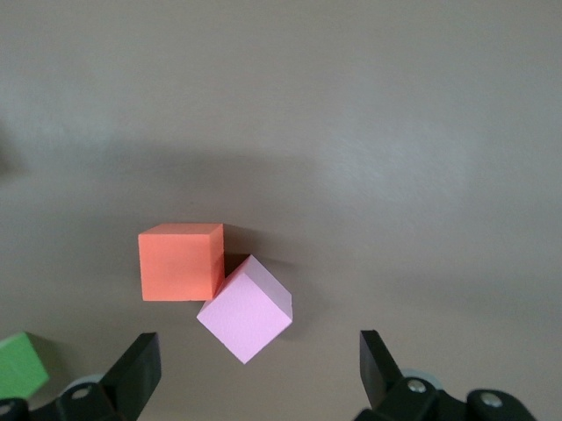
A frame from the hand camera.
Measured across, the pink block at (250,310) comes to 7.6 cm.
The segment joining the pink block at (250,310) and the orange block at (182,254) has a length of 7.6 cm.
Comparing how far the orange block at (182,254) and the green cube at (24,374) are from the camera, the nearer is the orange block.
